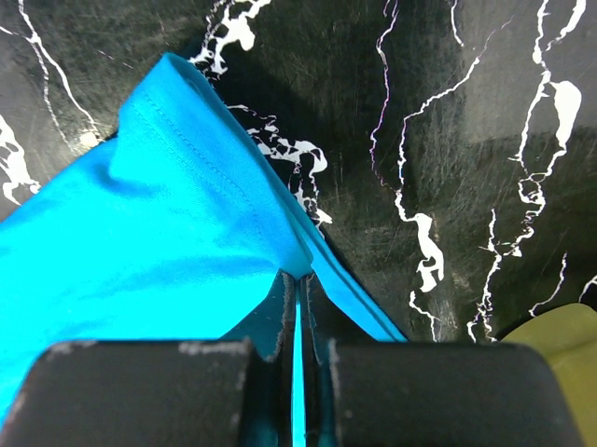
(1) What's the distance to the spot at pixel (349, 67) from the camera position?
Solution: ~13.6 cm.
(2) What's the distance to the spot at pixel (540, 345) from the camera position?
Solution: ~18.9 cm.
(3) What's the distance to the spot at pixel (519, 129) from the camera position?
Solution: ~14.5 cm.
